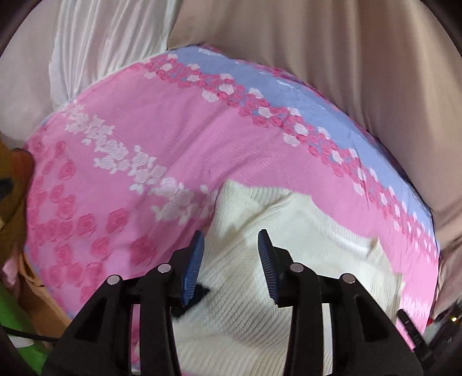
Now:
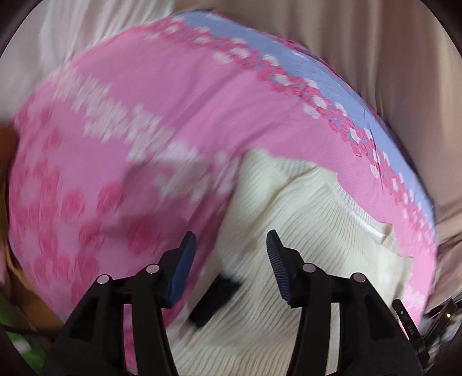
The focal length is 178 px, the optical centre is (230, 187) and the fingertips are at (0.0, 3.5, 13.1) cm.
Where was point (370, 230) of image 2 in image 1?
[352, 246]
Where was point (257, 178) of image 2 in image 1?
[232, 207]
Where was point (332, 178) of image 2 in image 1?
[307, 202]
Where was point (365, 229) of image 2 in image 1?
[346, 246]
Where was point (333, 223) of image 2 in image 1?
[306, 245]
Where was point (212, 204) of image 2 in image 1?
[195, 228]
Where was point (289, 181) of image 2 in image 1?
[262, 209]
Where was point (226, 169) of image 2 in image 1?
[207, 199]
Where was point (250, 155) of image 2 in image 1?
[226, 187]
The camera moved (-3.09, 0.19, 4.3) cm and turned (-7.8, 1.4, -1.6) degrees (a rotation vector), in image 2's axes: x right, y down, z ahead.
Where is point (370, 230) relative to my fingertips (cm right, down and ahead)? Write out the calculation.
Same point in image 1: (352, 246)
Lens distortion: too large to triangulate
Estimated depth ≈ 22.6 cm
Right of the camera ≈ 23.9 cm
Down from the camera ≈ 7.2 cm
Offset = (right, down, depth) − fingertips = (23.9, 7.2, 22.6) − (0.0, 3.5, 13.1) = (23.9, 3.7, 9.5) cm
If I closed now, would that point be between the fingertips? no
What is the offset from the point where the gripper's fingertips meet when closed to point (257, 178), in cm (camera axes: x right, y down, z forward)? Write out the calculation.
Same point in image 1: (232, 207)
Lens distortion: small
With the camera's turn undone = (232, 207) rotated by (7.8, -1.4, 1.6) degrees = (227, 183)
Disparity in x = 227 − 257 = -30 px
Pixels from centre = 227 − 230 = -3 px
Depth = (focal length × move right − pixels from centre × move ahead) / disparity = (178 × (-3.09) − (-3) × 4.3) / (-30) = (-550.02 − (-12.9)) / (-30) = -537.12 / (-30) = 17.9 cm
Right of the camera = (x − centre x) × depth / focal length = (257 − 230) × 17.9 / 178 = 2.7 cm
Down from the camera = (y − centre y) × depth / focal length = (178 − 187) × 17.9 / 178 = -0.9 cm
Offset = (right, down, depth) − fingertips = (2.7, -0.9, 17.9) − (0.0, 3.5, 13.1) = (2.7, -4.4, 4.8) cm
If I closed now, would that point be between the fingertips? no
